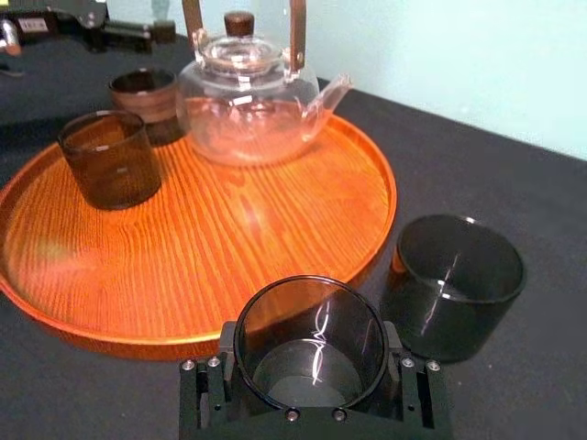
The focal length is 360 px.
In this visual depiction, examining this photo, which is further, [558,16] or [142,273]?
[558,16]

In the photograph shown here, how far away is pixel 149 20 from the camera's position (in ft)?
2.510

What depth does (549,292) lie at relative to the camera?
241 millimetres

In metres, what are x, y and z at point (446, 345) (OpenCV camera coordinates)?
(0.081, 0.064, 0.192)

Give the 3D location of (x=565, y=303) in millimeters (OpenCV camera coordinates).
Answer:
(177, 51, 235)

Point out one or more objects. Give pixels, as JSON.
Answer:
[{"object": "glass", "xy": [309, 341]}]

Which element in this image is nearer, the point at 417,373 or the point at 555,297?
the point at 417,373

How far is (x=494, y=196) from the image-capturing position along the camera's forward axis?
0.319 m

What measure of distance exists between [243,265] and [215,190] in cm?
9.6

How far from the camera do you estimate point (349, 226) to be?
0.930 ft

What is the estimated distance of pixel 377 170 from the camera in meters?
0.339

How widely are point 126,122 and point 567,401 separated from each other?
0.369 m

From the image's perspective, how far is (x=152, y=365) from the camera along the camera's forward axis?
0.205 m

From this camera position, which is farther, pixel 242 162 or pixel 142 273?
pixel 242 162

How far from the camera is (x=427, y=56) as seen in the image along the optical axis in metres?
0.428

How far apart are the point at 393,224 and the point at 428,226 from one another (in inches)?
2.61

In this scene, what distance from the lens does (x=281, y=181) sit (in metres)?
0.329

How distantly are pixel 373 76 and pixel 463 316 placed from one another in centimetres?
39.9
